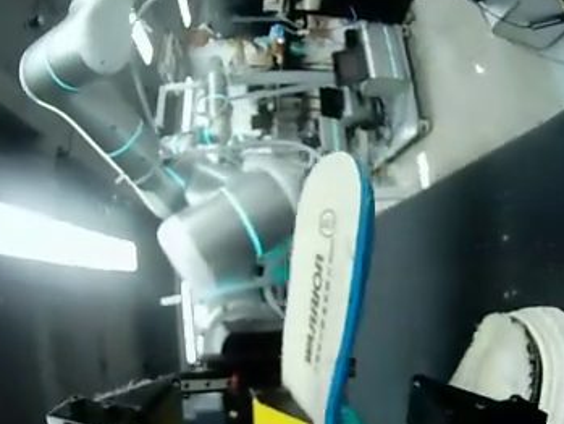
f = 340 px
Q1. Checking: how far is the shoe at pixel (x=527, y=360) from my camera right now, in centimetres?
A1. 12.5

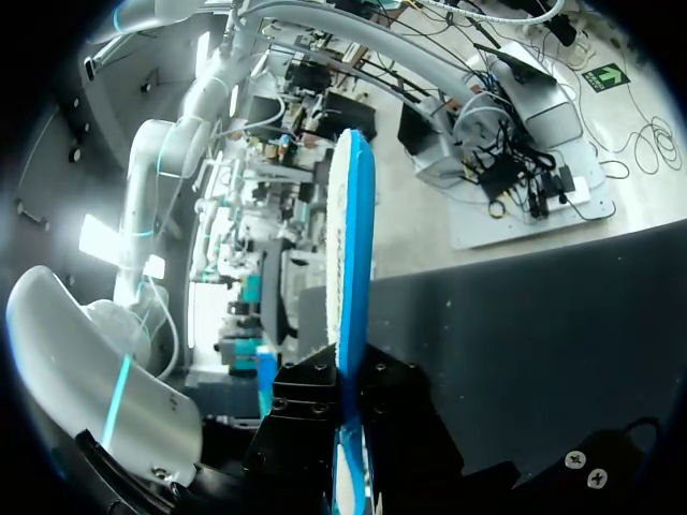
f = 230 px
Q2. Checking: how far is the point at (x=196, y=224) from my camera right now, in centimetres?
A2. 477.8

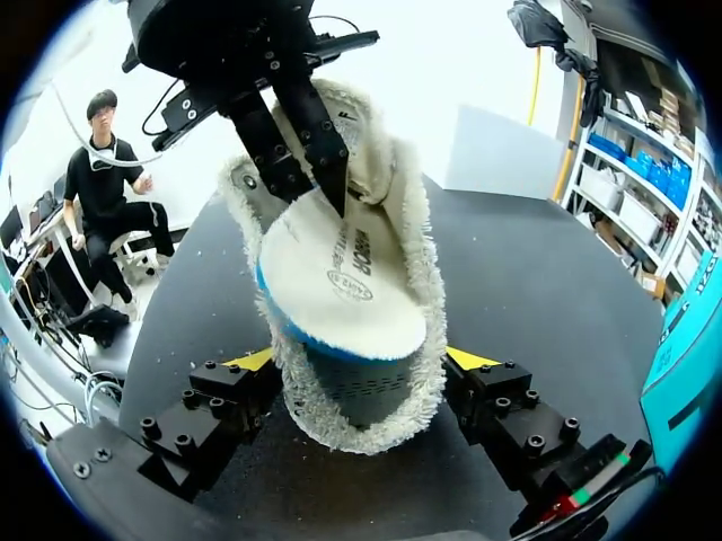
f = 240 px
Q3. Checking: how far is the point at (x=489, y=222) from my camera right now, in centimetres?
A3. 26.8

